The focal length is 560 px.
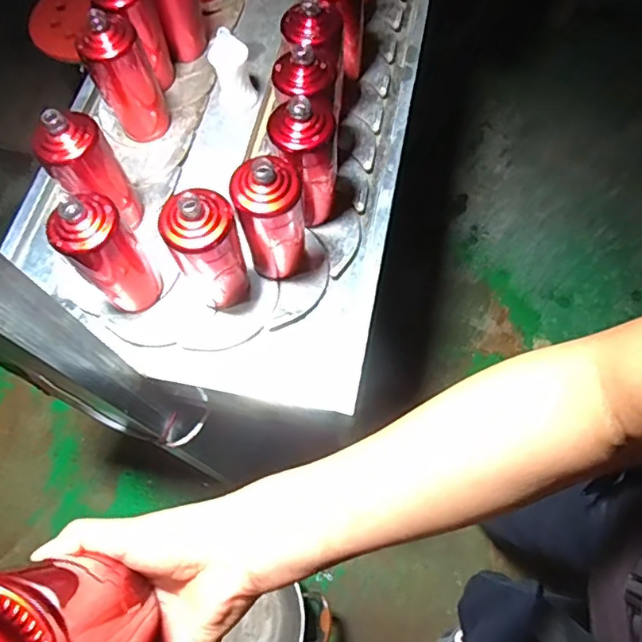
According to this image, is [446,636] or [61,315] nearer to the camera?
[61,315]

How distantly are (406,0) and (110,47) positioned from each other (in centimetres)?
54.3

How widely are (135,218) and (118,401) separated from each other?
12.26 inches

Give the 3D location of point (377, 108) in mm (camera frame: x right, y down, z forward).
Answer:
(91, -341, 911)

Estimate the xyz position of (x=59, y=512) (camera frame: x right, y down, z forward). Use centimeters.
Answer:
(-66.1, 48.6, 142.0)

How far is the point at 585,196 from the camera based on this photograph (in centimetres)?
165.3

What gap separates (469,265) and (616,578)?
125.3 cm

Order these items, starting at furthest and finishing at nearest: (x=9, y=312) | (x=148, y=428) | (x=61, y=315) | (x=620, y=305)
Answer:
(x=620, y=305), (x=148, y=428), (x=61, y=315), (x=9, y=312)

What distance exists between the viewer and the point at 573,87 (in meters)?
1.778

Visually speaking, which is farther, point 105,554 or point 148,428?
point 148,428

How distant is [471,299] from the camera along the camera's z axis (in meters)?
1.554

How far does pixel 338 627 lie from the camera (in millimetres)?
1240

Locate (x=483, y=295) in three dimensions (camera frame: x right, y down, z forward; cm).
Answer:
(44.8, -7.1, 155.9)

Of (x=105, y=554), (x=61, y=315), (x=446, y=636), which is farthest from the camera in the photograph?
(x=446, y=636)

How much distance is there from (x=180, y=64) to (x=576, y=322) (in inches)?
45.80

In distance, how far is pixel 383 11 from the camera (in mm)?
1023

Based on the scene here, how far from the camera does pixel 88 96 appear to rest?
96.1 centimetres

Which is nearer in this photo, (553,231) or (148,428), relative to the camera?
(148,428)

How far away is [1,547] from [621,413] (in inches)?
68.01

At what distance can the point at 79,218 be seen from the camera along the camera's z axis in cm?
63.6

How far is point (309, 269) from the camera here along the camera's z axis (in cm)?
81.5

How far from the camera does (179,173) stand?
34.63 inches

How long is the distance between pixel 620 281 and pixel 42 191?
151.8 cm
